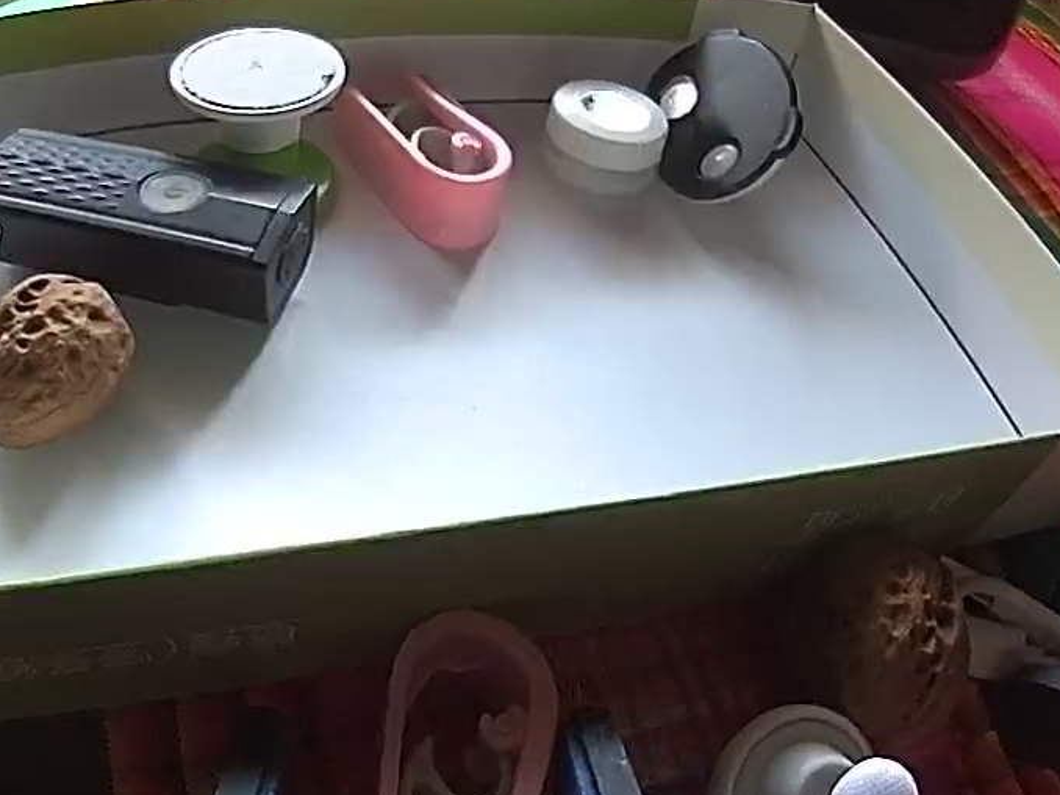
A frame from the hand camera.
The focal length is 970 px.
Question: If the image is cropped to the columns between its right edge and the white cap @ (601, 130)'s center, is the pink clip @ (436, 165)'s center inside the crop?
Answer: no

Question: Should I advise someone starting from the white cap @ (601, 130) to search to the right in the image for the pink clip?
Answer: no

